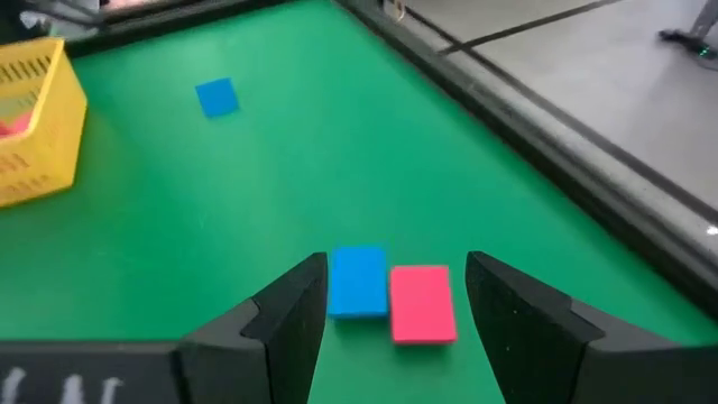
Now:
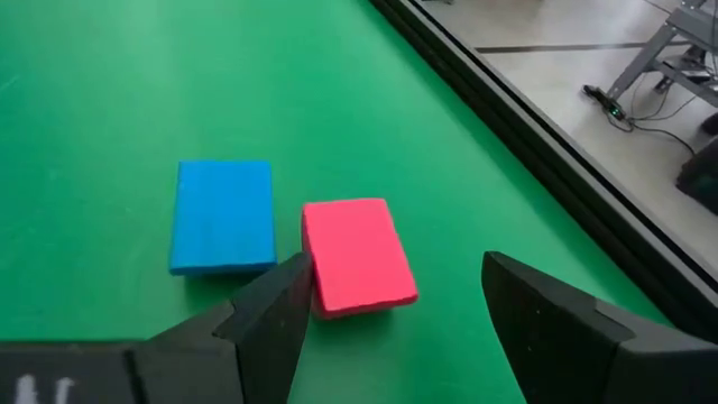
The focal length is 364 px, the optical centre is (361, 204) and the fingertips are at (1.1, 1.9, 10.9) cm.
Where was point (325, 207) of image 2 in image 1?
[404, 270]
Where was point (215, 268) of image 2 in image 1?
[353, 314]
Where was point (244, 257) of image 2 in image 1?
[368, 307]
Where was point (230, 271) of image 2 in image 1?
[361, 316]
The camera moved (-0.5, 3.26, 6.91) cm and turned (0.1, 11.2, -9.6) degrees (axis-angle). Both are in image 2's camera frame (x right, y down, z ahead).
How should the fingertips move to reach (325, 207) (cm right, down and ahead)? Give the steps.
Same point in image 1: (404, 270)
Lens distortion: small
Without the rotation = (404, 270) rotated by (-0.1, -11.2, 9.6) degrees = (321, 271)
Shift in y = 271 - 207 = 64 px
Pixels from centre = 271 - 204 = 67 px
Depth = (focal length * move down - pixels from centre * move ahead) / shift = (364 * 3.26 - 67 * 6.91) / 64 = (1186.64 - 462.97) / 64 = 723.67 / 64 = 11.3 cm
Right of the camera = (x - centre x) * depth / focal length = (325 - 361) * 11.3 / 364 = -1.1 cm
Down from the camera = (y - centre y) * depth / focal length = (207 - 204) * 11.3 / 364 = 0.1 cm
From the fingertips = (right, down, depth) - fingertips = (-1.1, 0.1, 11.3) - (1.1, 1.9, 10.9) = (-2.2, -1.8, 0.4) cm
Between the fingers? maybe
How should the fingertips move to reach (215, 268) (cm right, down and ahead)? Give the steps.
Same point in image 1: (353, 314)
Lens distortion: small
Without the rotation = (353, 314) rotated by (-0.1, -11.2, 9.6) degrees = (262, 309)
Shift in x = 262 - 215 = 47 px
Pixels from centre = 262 - 361 = -99 px
Depth = (focal length * move right - pixels from centre * move ahead) / shift = (364 * (-0.5) - (-99) * 6.91) / 47 = (-182 - (-684.09)) / 47 = 502.09 / 47 = 10.7 cm
Right of the camera = (x - centre x) * depth / focal length = (215 - 361) * 10.7 / 364 = -4.3 cm
Down from the camera = (y - centre y) * depth / focal length = (268 - 204) * 10.7 / 364 = 1.9 cm
From the fingertips = (right, down, depth) - fingertips = (-4.3, 1.9, 10.7) - (1.1, 1.9, 10.9) = (-5.4, 0.0, -0.2) cm
Between the fingers? no
